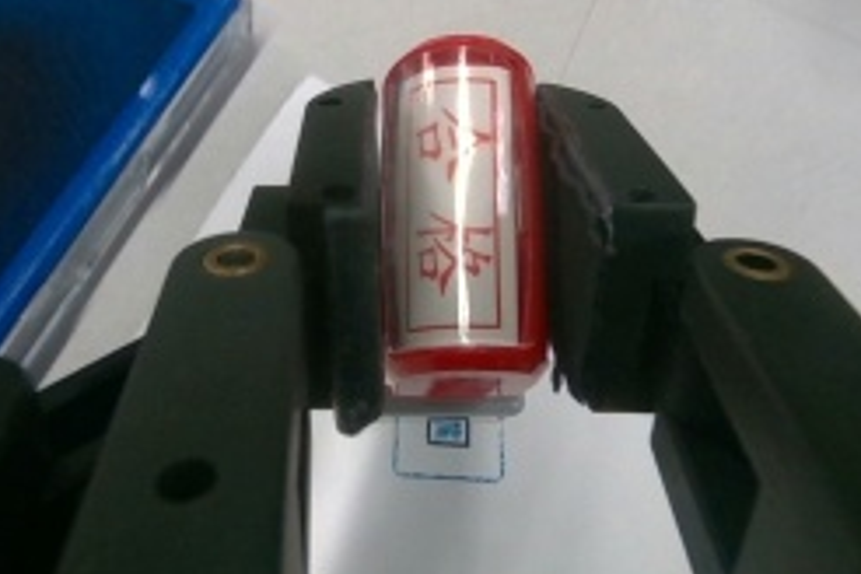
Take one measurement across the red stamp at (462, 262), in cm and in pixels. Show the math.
Actual span ≈ 5.2 cm
Opposite edges: (459, 36), (465, 400)
Apparent span = sqrt((465 - 459)^2 + (400 - 36)^2) = 364 px
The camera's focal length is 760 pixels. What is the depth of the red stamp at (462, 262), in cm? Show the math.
Depth = focal length * actual span / apparent span = 760 * 5.2 / 364 = 10.9 cm
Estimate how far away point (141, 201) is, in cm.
17.9
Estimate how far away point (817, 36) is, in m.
0.236
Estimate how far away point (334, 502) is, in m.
0.155
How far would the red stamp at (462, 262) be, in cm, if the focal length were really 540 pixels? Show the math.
Depth = focal length * actual span / apparent span = 540 * 5.2 / 364 = 7.7 cm
